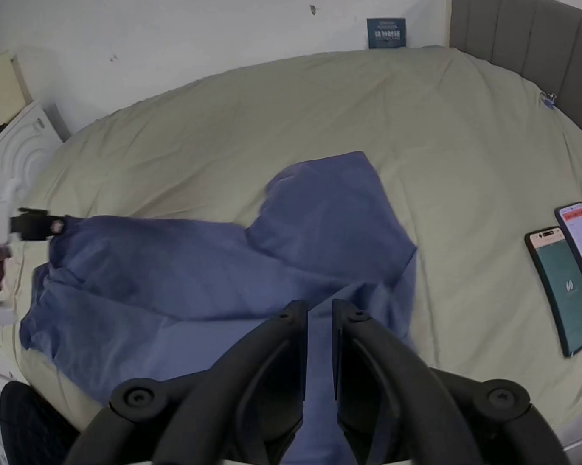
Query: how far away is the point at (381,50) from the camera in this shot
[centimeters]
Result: It's roughly 69.3cm from the lens.
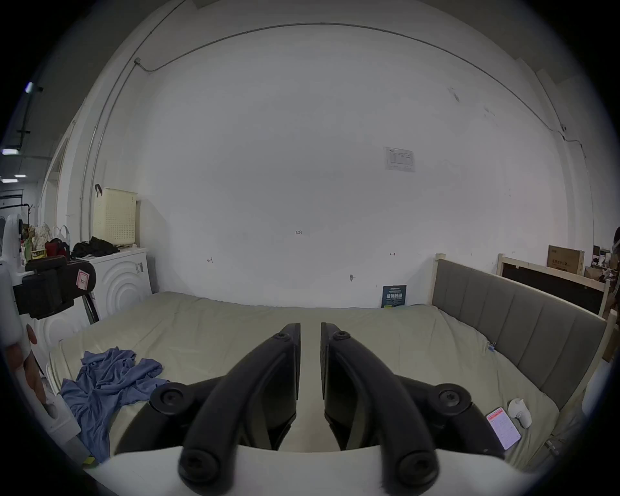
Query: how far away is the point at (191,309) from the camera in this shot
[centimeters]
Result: It's roughly 92.9cm from the lens.
